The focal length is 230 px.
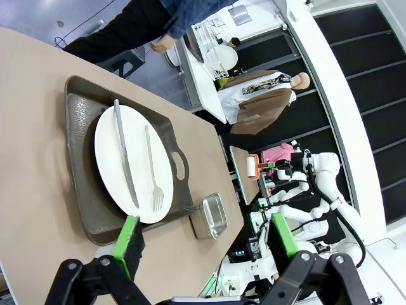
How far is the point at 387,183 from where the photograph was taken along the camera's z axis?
3.505 meters

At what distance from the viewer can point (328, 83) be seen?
4.030 meters

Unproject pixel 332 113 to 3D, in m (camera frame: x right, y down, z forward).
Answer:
(2.619, -0.857, 4.098)

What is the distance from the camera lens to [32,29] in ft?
3.591

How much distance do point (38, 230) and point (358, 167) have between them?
4871mm

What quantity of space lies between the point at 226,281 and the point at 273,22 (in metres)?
4.931

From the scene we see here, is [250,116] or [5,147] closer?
[5,147]

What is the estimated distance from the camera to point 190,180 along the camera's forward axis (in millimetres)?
741

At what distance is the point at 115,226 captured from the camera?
1.199 ft

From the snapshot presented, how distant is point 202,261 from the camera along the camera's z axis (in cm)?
63.0

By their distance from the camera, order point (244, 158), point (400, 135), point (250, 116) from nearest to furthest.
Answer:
point (250, 116), point (244, 158), point (400, 135)

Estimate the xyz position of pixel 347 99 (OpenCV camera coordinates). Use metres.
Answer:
(2.900, -1.116, 3.889)

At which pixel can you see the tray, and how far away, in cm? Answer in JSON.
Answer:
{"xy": [79, 191], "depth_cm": 32.0}

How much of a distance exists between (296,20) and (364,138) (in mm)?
2892

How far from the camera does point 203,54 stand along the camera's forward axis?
1.693 metres

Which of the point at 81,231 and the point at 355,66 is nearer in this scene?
the point at 81,231

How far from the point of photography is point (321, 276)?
3.49 inches

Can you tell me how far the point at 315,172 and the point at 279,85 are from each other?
131.4cm
